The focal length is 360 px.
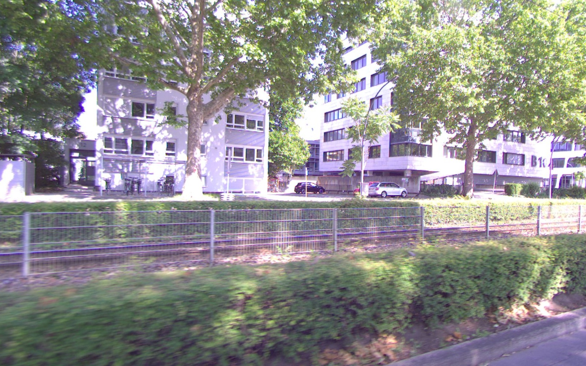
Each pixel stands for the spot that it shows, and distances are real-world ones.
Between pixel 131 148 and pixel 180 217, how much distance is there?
28.8 m

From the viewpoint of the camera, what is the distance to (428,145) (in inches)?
1824

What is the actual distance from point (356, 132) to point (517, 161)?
128 ft

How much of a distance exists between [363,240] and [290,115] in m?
44.6

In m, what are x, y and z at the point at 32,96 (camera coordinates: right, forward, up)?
(-14.44, 21.21, 4.61)

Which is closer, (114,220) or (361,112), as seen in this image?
(114,220)

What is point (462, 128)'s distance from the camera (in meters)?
32.2

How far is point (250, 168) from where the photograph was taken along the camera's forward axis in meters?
34.4

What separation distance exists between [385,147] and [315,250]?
43.0m

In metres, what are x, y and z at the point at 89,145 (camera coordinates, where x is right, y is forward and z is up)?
(-17.51, 32.65, 3.12)

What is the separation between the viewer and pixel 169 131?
31197 millimetres

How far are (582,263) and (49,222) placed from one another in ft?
31.5

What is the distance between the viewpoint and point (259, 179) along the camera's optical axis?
35.0 meters

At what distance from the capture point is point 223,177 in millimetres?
33486

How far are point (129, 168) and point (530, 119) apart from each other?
3239 centimetres

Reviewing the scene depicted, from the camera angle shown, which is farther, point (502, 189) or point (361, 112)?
point (502, 189)

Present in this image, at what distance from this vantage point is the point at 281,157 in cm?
4737

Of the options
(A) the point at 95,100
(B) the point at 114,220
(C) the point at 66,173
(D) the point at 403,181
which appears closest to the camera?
(B) the point at 114,220

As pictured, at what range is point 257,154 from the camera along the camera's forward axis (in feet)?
118

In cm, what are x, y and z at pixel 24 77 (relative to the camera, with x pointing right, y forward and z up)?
(-1378, 1966, 520)

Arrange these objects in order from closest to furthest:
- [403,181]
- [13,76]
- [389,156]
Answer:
[13,76]
[403,181]
[389,156]

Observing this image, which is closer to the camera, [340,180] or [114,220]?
[114,220]

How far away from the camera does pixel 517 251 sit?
3909 millimetres
